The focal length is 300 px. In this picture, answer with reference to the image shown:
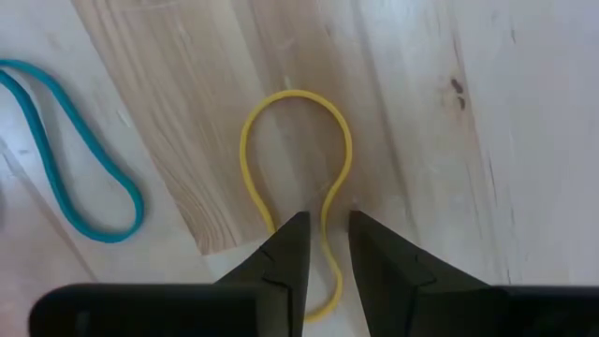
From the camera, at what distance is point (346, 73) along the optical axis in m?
0.10

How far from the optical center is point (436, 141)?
103 millimetres

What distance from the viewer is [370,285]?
3.27 inches

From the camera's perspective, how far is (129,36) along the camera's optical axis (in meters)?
0.09

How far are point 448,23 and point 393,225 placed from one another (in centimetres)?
6.9

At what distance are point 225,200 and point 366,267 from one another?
2.13 inches

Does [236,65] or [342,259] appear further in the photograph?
[342,259]

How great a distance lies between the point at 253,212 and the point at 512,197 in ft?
0.31

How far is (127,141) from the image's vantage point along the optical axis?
0.10 m

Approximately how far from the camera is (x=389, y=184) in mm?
108

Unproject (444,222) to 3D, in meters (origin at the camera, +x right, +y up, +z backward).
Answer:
(0.053, -0.019, -0.112)

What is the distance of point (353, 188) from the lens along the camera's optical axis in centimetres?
10.8

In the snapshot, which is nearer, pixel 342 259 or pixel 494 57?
pixel 494 57

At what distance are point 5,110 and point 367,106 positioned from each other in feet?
0.39

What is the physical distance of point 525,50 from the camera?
94 mm

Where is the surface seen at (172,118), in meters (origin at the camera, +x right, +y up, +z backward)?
(-0.042, 0.017, -0.100)
